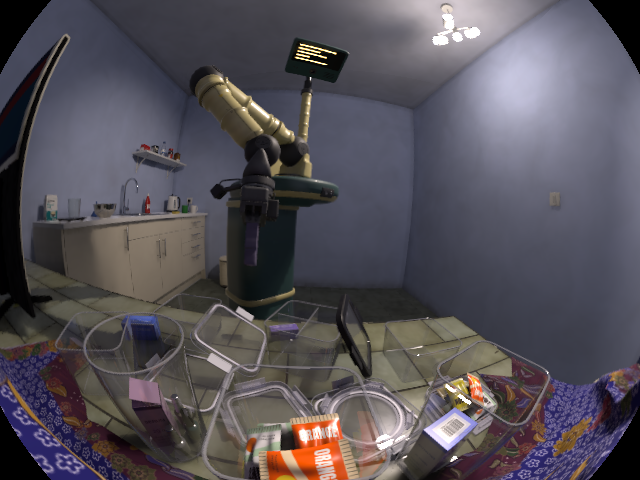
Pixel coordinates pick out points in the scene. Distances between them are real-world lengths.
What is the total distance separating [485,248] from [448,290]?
2.127 feet

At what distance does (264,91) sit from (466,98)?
99.29 inches

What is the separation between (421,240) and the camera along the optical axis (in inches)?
100.58

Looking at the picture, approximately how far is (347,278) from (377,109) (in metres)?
2.427

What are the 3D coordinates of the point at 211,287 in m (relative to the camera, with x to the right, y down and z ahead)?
(-1.354, 0.593, 2.437)

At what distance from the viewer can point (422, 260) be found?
2.498 m

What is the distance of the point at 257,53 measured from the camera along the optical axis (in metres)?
1.643

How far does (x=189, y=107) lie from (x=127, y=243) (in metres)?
2.403

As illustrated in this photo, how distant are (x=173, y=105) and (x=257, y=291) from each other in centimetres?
296.2

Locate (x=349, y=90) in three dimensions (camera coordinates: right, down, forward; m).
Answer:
(0.396, -2.006, 2.420)

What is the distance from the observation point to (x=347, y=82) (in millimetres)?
2225

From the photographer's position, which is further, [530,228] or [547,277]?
[530,228]

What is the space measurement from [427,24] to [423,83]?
3.281ft

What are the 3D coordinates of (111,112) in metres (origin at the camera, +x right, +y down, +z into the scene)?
(-1.930, -1.180, 1.081)

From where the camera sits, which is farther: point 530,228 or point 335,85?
point 335,85

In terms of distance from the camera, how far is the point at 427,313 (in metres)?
2.121

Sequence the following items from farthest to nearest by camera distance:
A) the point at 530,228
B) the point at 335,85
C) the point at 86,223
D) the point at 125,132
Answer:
1. the point at 335,85
2. the point at 125,132
3. the point at 530,228
4. the point at 86,223

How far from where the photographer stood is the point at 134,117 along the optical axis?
1.428 metres

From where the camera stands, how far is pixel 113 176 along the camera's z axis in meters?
1.353

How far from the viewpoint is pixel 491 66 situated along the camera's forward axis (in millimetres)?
1040

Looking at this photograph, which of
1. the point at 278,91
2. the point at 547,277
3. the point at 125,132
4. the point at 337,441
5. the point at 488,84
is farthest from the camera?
the point at 278,91

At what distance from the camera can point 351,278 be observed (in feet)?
9.526

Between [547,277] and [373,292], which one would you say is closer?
[547,277]
